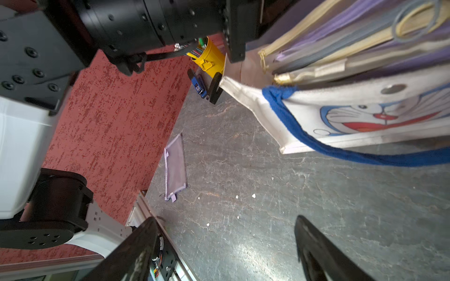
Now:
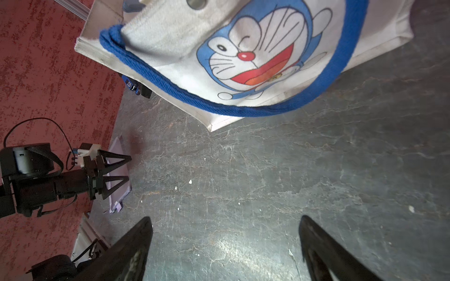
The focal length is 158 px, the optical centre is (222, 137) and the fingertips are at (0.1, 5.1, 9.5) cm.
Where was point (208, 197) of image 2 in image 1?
[272, 217]
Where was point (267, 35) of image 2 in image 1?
[421, 105]
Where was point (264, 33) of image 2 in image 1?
[420, 104]
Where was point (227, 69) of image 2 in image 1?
[346, 116]
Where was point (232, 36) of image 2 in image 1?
[391, 106]
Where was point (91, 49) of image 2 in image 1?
[230, 85]
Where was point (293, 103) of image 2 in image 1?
[411, 160]
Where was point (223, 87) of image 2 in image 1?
[327, 126]
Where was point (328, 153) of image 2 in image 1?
[435, 217]
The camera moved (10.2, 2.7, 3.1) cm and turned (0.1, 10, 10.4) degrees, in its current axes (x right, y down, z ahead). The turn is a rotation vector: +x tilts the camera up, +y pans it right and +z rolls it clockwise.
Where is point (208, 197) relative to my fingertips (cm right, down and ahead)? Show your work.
Same point in image 1: (272, 217)
Lens distortion: small
Without the rotation = (272, 217) rotated by (-0.1, -10, -10.4) degrees = (256, 206)
Parallax in x = 256 - 208 = 48 px
Pixels from centre = 256 - 222 = 34 px
Depth = (focal length * move right - pixels from centre * move ahead) / parallax = (158 * 10.2 - 34 * 3.1) / 48 = (1611.6 - 105.4) / 48 = 1506.2 / 48 = 31.4 cm
Right of the camera ~ -2.8 cm
Down from the camera ~ 11.2 cm
Offset = (right, down, depth) - fingertips = (-2.8, 11.2, 31.4) - (0.1, 5.1, 9.5) = (-2.9, 6.1, 21.9) cm
Would the fingertips close on that exact spot? no
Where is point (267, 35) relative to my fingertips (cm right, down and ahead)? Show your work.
Same point in image 1: (421, 105)
Lens distortion: small
Without the rotation = (421, 105) rotated by (-0.1, -10, -10.4) degrees = (355, 83)
Parallax in x = 355 - 267 = 88 px
Pixels from centre = 355 - 222 = 133 px
Depth = (focal length * move right - pixels from centre * move ahead) / parallax = (158 * 10.2 - 133 * 3.1) / 88 = (1611.6 - 412.3) / 88 = 1199.3 / 88 = 13.6 cm
Right of the camera ~ 3.9 cm
Down from the camera ~ -8.2 cm
Offset = (right, down, depth) - fingertips = (3.9, -8.2, 13.6) - (0.1, 5.1, 9.5) = (3.8, -13.3, 4.1) cm
Would the fingertips close on that exact spot? no
